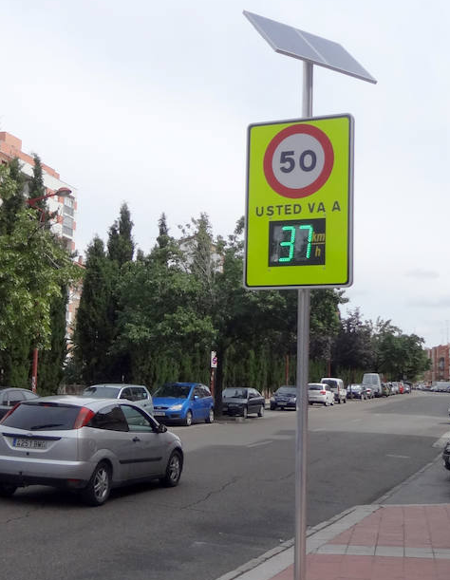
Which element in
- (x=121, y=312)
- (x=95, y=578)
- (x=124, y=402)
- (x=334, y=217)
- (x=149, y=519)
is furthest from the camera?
(x=121, y=312)

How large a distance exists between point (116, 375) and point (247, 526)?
113ft

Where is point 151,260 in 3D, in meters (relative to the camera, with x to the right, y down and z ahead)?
(-3.08, -1.23, 34.11)

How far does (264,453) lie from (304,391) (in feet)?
48.1

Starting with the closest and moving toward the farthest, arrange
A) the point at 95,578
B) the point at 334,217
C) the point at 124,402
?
1. the point at 334,217
2. the point at 95,578
3. the point at 124,402

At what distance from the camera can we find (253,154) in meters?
6.03

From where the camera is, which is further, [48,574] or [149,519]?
[149,519]

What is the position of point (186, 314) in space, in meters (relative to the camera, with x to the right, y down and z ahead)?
(-1.49, 0.96, 31.65)

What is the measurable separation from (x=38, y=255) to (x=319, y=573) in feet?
44.6

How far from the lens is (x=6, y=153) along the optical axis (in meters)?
75.7

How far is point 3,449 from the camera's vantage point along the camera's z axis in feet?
37.0

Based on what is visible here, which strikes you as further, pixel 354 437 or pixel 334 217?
pixel 354 437

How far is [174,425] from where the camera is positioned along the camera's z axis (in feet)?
97.8

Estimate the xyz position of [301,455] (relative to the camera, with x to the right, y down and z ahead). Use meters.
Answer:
(0.53, 1.14, 5.58)

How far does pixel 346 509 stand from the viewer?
11913mm

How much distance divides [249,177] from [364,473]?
1196 centimetres

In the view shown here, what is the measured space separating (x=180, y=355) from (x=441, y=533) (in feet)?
80.9

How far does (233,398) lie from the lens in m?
35.7

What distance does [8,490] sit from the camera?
11.8 metres

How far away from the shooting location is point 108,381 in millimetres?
43748

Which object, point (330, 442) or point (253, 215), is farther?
point (330, 442)

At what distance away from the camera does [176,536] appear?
30.8 feet

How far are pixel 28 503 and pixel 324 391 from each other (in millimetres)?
40725
